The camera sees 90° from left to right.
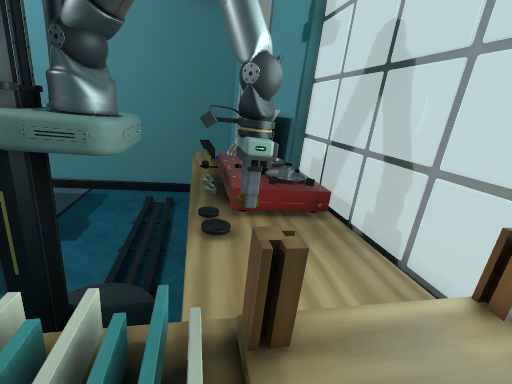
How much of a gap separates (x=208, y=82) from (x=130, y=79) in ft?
2.43

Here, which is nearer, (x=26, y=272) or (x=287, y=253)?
(x=287, y=253)

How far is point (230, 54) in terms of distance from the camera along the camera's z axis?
2.57m

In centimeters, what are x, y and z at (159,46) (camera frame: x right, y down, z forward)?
(-91.7, -138.2, 241.4)

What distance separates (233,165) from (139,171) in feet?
7.33

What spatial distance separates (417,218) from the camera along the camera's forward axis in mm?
494

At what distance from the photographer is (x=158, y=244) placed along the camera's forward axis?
5.647 feet

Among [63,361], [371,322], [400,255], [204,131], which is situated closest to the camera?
[63,361]

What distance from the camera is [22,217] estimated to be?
2.085 ft

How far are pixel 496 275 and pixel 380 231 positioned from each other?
30.7cm

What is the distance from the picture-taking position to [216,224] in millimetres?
532

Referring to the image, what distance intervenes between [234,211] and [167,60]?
7.826 ft

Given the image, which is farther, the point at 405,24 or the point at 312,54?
the point at 312,54

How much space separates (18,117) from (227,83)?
233.5 cm

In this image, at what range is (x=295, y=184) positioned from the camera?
699 millimetres

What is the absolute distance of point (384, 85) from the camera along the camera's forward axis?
594 millimetres

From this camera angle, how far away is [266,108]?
443 mm

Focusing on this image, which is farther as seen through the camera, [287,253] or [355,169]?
[355,169]

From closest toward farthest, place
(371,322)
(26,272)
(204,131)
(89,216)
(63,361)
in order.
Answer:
(63,361) → (371,322) → (26,272) → (89,216) → (204,131)

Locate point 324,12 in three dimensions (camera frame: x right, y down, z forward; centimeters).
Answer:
(24.1, -63.0, 89.2)

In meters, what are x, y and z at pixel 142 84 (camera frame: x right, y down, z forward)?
(-1.109, -1.051, 2.483)

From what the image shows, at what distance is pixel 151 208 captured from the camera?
2.37m

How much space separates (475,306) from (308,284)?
0.20m
